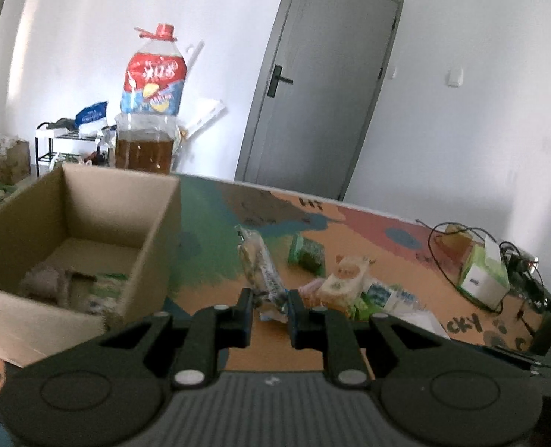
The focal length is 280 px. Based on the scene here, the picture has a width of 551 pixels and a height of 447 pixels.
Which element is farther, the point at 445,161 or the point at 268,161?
the point at 268,161

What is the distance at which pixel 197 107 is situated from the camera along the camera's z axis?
1702mm

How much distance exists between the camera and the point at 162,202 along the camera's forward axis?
28.4cm

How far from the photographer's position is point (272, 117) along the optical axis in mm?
1852

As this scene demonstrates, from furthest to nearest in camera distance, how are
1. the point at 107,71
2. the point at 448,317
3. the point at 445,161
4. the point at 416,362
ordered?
the point at 107,71, the point at 445,161, the point at 448,317, the point at 416,362

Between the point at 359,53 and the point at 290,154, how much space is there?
93.1cm

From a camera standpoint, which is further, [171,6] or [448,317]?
[171,6]

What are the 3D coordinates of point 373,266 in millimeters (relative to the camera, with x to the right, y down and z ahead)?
(160, 69, 429)

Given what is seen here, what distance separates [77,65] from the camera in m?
1.413

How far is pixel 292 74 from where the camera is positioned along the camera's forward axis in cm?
171.3

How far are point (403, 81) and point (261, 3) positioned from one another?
1.077 m

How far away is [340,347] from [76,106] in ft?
7.617

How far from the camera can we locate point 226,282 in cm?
30.8

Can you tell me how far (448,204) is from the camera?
1092 mm

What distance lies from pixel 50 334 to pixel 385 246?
52.2 centimetres

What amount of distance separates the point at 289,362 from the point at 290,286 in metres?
0.114

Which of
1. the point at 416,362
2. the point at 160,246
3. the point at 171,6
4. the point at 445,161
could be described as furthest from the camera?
the point at 171,6

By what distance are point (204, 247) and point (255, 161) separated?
5.607 ft

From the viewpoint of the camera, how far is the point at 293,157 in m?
2.012

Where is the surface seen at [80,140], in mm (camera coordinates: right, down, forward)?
(-1474, -639, 1660)

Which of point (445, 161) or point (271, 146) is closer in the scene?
point (445, 161)

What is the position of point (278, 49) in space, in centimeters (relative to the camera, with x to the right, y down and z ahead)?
(2.2, -118.1, 161.6)

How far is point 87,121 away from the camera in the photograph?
5.021 feet
